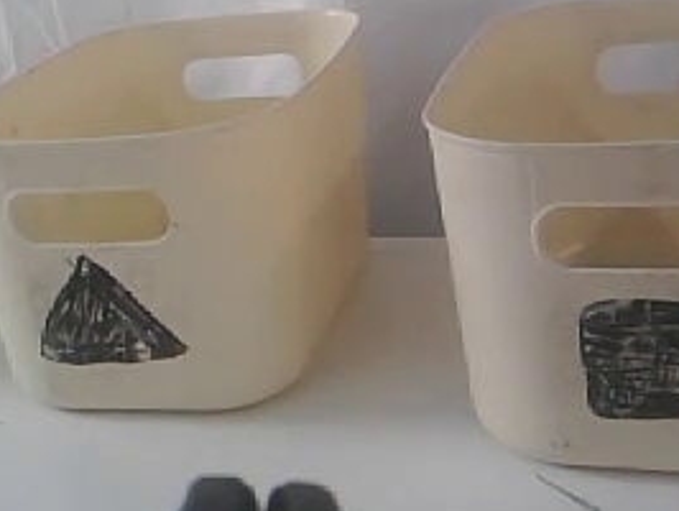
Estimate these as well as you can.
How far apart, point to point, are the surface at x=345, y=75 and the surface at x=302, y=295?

I get 0.122 meters.

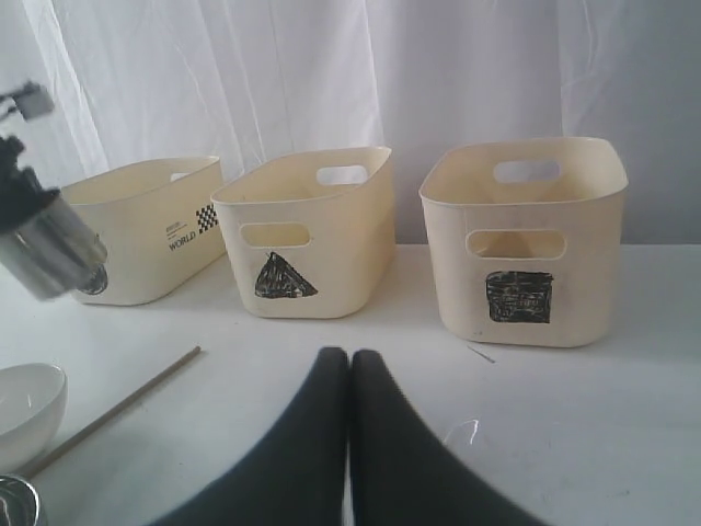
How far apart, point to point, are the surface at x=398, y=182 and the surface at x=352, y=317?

I get 0.279 meters.

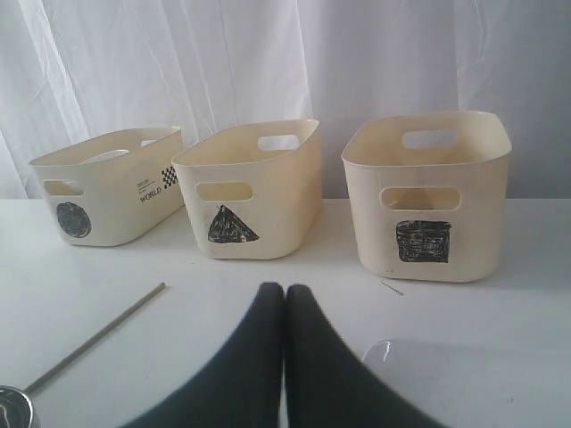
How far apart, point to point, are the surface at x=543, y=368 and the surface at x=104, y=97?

I get 0.919 meters.

